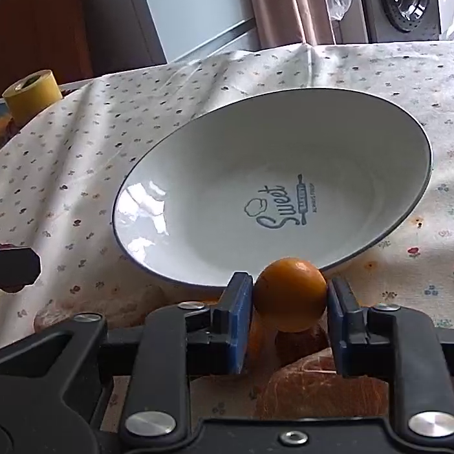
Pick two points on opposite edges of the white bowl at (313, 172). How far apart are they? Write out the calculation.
Actual size ≈ 20.1 cm
Edge pixels: (113, 214), (430, 157)
Size in the image = √((430 - 113)² + (214 - 157)²) = 322 px
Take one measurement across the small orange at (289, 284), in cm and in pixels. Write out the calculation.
Actual size ≈ 2.2 cm
Edge pixels: (289, 257), (289, 332)
Size in the image = 332 - 257 = 75 px
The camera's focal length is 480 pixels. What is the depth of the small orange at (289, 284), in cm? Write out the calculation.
Distance from the camera = focal length × actual size / size in the image = 480 × 2.2 / 75 = 14.1 cm
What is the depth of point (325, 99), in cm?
36.9
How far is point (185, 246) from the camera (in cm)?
30.2
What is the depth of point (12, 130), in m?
0.584
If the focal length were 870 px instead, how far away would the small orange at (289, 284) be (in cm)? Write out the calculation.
Distance from the camera = focal length × actual size / size in the image = 870 × 2.2 / 75 = 25.5 cm
